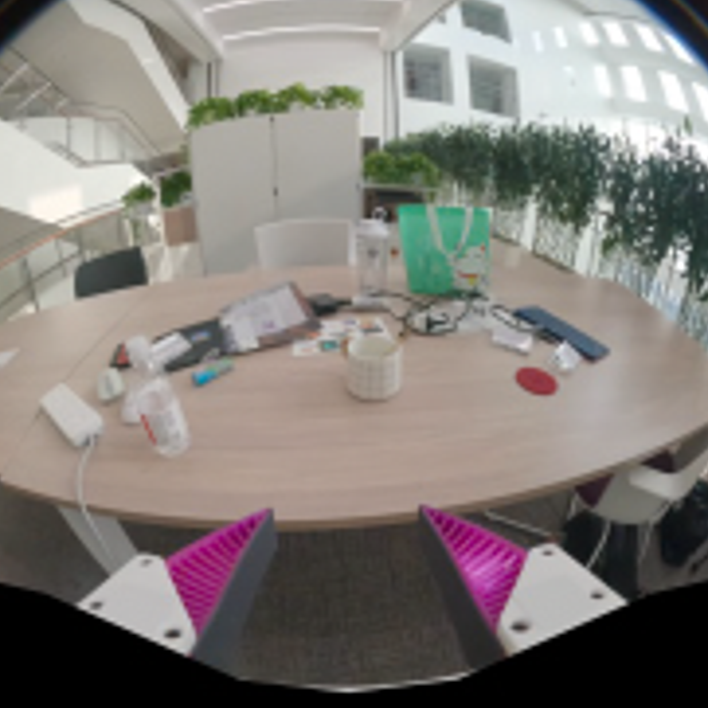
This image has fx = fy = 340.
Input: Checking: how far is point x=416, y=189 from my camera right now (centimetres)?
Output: approx. 316.2 cm
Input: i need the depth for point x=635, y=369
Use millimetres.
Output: approx. 632 mm
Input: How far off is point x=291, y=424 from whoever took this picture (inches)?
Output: approx. 19.5 in
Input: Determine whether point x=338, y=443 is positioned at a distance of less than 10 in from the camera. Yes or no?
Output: no
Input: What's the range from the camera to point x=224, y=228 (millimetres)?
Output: approx. 2953 mm
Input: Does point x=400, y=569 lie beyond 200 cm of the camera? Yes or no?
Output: no
